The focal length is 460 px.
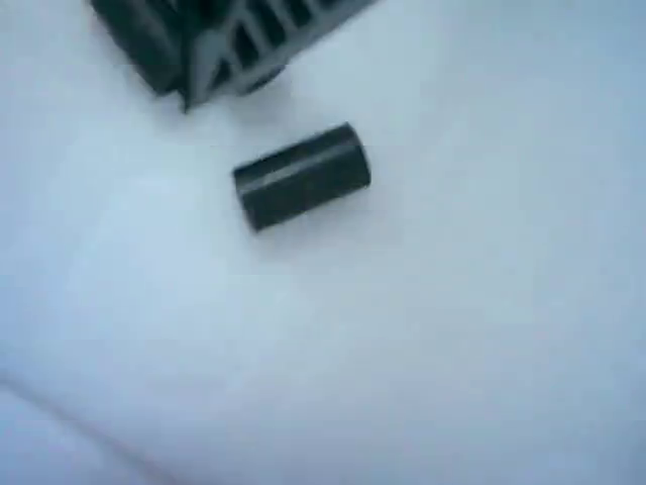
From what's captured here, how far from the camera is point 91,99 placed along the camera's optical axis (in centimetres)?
27.7

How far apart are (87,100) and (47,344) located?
0.480ft

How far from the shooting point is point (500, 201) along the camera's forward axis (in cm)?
29.6

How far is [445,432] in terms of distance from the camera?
0.950ft

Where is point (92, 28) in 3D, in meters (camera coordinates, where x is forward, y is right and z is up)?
(0.278, -0.136, 0.125)

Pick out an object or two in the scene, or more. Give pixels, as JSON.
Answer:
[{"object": "bare black sleeve", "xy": [304, 177]}]

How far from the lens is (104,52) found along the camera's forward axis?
10.95 inches

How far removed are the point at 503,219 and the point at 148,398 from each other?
9.69 inches

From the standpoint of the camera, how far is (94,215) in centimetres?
27.5

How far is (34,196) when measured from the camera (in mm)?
272

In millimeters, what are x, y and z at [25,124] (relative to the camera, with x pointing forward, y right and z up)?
(273, -173, 66)

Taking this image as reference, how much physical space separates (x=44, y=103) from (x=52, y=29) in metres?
0.045

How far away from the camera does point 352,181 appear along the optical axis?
0.828 feet

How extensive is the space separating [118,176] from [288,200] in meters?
0.108

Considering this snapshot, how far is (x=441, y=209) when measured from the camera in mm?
293
